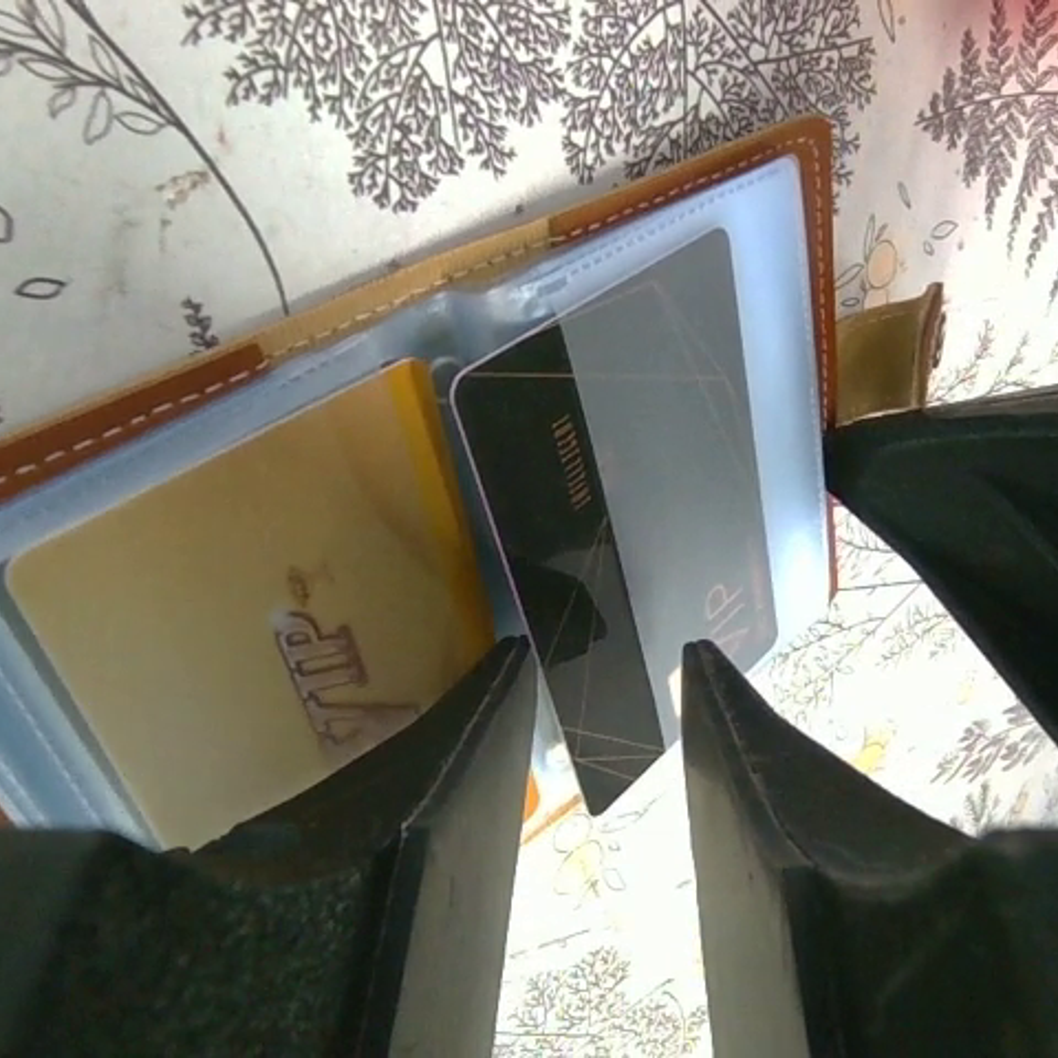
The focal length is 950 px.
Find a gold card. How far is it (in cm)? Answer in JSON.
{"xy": [256, 616], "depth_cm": 11.3}
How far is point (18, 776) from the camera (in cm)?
10.0
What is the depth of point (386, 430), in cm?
11.7
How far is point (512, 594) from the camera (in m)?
0.138
